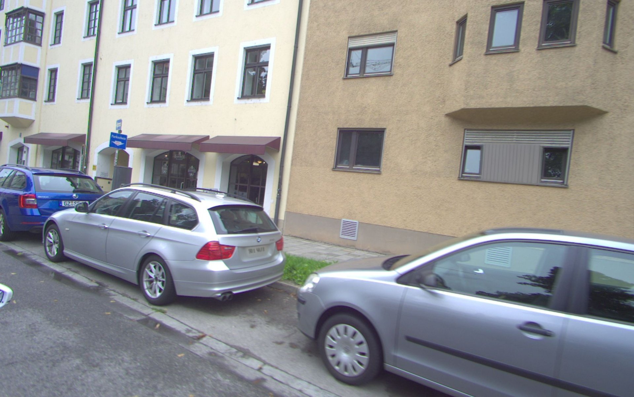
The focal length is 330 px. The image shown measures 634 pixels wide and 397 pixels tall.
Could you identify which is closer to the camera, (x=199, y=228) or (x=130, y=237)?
(x=199, y=228)

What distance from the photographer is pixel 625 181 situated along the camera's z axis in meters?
7.00

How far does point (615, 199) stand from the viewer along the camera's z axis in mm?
7055

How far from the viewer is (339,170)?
33.2ft

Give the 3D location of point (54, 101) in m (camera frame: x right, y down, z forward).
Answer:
(-15.47, -5.95, 19.08)

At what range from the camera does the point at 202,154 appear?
42.6 ft

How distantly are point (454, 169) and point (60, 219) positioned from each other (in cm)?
851

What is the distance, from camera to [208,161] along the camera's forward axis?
42.1ft

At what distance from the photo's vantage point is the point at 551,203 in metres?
7.59

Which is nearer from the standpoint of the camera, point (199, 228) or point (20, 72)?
point (199, 228)

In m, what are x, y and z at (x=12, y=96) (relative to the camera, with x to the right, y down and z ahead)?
(-18.54, -6.45, 19.71)

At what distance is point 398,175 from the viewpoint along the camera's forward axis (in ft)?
30.4

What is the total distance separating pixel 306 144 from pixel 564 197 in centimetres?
708

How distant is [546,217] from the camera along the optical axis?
764 cm

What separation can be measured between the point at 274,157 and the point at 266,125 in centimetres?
119

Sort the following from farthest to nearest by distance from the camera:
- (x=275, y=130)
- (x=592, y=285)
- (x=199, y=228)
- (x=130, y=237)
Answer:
(x=275, y=130) → (x=130, y=237) → (x=199, y=228) → (x=592, y=285)

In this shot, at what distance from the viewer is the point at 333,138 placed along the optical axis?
33.7ft

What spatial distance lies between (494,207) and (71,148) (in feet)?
72.9

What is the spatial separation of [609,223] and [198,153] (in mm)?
12919

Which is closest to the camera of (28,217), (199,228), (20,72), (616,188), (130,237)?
(199,228)

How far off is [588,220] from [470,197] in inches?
96.2

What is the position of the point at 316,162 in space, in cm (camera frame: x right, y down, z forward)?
(-6, -138, 1051)

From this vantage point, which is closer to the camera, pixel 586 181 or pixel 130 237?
pixel 130 237
